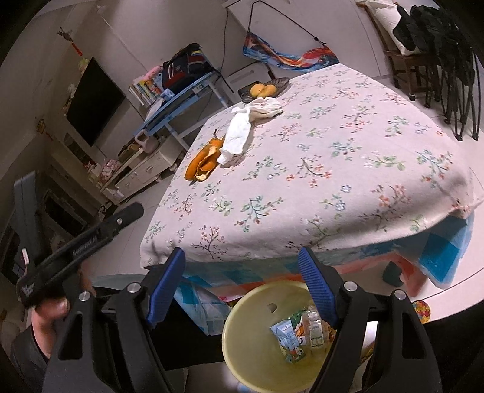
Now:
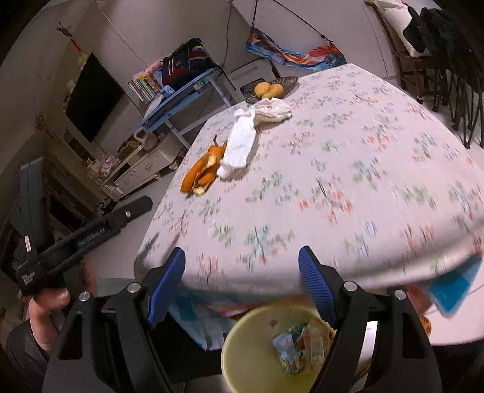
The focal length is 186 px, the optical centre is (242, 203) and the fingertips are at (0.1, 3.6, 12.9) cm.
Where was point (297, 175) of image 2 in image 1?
[285, 157]
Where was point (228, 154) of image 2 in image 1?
[226, 143]
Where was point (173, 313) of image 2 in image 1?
[176, 296]
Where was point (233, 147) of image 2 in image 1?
[230, 138]
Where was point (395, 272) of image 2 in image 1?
[376, 232]
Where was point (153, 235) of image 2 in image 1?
[159, 219]
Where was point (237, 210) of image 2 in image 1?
[235, 188]
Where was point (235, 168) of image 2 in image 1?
[233, 155]
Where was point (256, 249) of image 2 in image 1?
[250, 214]
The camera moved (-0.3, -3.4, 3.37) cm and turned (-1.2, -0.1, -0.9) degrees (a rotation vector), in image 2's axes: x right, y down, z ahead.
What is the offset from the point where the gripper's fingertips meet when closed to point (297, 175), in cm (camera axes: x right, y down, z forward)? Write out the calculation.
Match in image 1: (285, 157)
Lens distortion: too large to triangulate
Depth ≈ 20.2 cm
Right of the camera ≈ 6.2 cm
Down from the camera ≈ -3.1 cm
Offset = (right, down, depth) - fingertips = (6.2, -3.1, 20.2) - (0.1, 3.6, 12.9) = (6.1, -6.7, 7.3) cm
Between the fingers? no
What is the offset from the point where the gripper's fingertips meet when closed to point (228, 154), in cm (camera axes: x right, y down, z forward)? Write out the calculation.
Match in image 1: (226, 143)
Lens distortion: small
Corrected for the turn = (226, 143) rotated by (1.2, 0.1, 0.9) degrees = (227, 138)
Disparity in y = 138 - 154 = -16 px
Pixels from centre = 138 - 203 = -65 px
Depth = (focal length × move down - pixels from centre × move ahead) / disparity = (186 × (-3.4) - (-65) × 3.37) / (-16) = (-632.4 - (-219.05)) / (-16) = -413.35 / (-16) = 25.8 cm
Right of the camera ≈ -2.0 cm
Down from the camera ≈ -7.0 cm
Offset = (right, down, depth) - fingertips = (-2.0, -7.0, 25.8) - (0.1, 3.6, 12.9) = (-2.1, -10.6, 12.9) cm
Between the fingers? no
